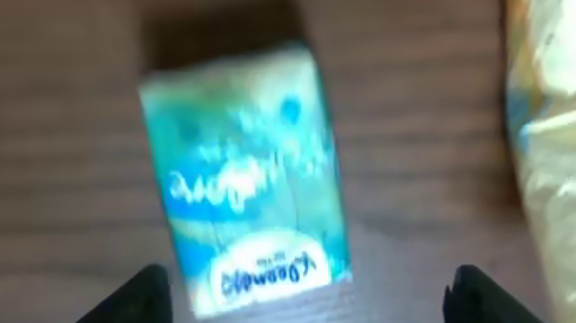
Sanity check: how long is the green packet at [237, 110] really (meters)? -> 0.07
Wider than 0.07 m? I mean the green packet at [237, 110]. -> No.
At what distance from the camera does the green packet at [237, 110] appear (meters)? -> 0.14
